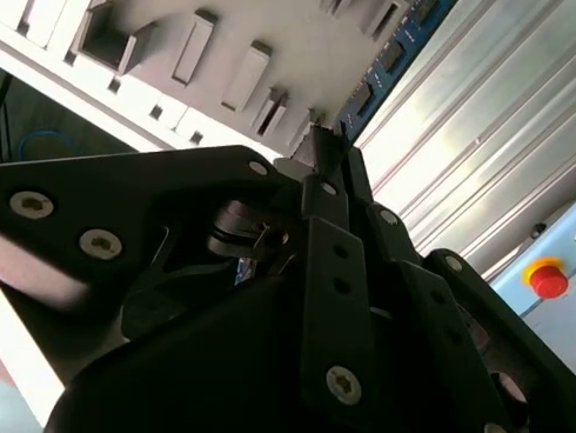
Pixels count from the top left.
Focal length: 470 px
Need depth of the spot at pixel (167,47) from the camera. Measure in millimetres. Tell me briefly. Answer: The spot at pixel (167,47) has a depth from the camera of 358 millimetres.
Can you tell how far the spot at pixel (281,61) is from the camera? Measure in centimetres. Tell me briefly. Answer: The camera sees the spot at pixel (281,61) at a depth of 36 centimetres.
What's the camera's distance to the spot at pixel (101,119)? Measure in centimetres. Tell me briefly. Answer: In camera coordinates, the spot at pixel (101,119) has a depth of 40 centimetres.
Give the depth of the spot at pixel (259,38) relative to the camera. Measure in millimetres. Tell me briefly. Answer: The camera sees the spot at pixel (259,38) at a depth of 349 millimetres.
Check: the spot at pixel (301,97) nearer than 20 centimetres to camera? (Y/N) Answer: N.
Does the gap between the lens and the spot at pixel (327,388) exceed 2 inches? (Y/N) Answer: Y.
